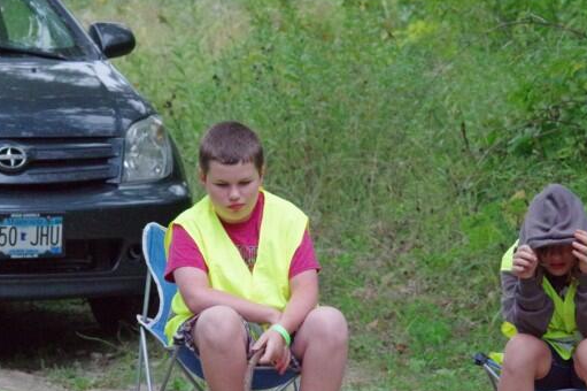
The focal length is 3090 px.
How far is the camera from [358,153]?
17352 millimetres

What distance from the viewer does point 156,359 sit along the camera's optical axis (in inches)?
535

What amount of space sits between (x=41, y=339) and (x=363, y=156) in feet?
10.8

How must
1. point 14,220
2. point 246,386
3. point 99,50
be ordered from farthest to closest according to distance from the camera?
point 99,50 > point 14,220 > point 246,386

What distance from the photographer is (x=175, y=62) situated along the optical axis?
755 inches

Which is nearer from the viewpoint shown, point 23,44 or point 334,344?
point 334,344

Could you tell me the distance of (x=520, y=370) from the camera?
9119 millimetres

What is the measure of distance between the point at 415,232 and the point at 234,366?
6.92 m

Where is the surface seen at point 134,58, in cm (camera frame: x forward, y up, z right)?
(2146, 95, -110)

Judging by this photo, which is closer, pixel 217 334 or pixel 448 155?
pixel 217 334

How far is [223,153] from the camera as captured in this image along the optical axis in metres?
9.43

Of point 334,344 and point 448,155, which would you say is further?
point 448,155

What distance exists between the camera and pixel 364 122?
17.5m

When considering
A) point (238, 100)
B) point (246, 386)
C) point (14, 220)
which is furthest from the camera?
point (238, 100)

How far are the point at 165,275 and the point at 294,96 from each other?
321 inches

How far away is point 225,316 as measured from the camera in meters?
9.19

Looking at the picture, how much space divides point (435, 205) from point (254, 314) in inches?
274

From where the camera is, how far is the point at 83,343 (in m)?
14.5

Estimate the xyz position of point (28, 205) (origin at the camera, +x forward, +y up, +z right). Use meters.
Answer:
(12.57, -0.04, -1.08)

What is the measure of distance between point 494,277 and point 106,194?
2.39 metres

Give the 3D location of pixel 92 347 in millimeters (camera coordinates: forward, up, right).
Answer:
(14334, -706, -932)

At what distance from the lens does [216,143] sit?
31.0 ft

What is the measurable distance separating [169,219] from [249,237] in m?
3.51
